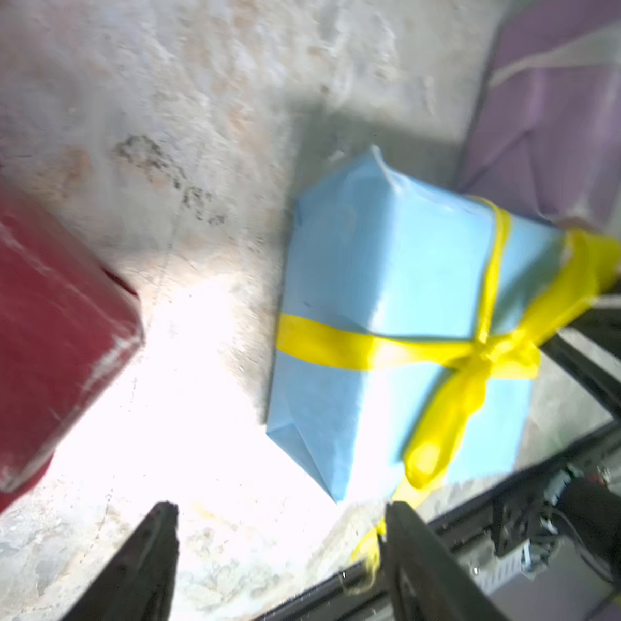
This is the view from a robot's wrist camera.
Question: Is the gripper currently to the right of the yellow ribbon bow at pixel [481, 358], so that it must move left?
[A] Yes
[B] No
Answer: B

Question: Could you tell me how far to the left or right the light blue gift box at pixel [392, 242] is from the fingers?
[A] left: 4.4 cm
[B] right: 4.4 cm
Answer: B

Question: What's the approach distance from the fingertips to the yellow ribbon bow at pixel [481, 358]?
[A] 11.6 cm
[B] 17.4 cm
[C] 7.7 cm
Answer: C

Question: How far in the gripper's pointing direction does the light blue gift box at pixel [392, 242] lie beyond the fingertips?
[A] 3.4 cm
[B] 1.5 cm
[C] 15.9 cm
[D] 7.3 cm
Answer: D

